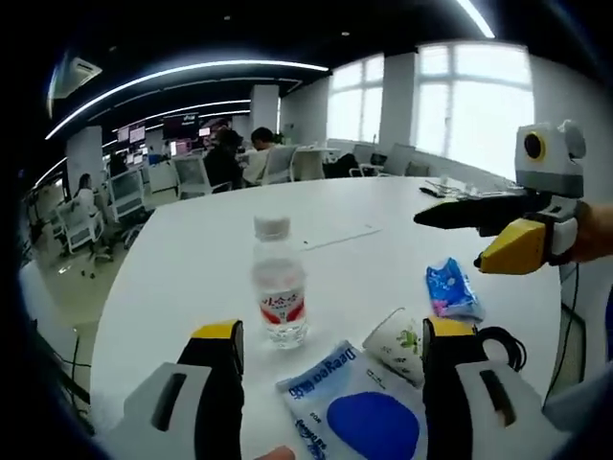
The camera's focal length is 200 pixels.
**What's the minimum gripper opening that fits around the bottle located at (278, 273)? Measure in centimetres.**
About 4.8 cm.

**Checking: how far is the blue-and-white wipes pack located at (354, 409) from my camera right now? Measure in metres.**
About 0.153 m.

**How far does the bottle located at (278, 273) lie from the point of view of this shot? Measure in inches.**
About 6.9 in.

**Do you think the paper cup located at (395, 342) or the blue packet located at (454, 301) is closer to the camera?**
The paper cup.

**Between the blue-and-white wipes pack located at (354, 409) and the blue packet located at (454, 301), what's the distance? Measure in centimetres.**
About 23.9 cm.

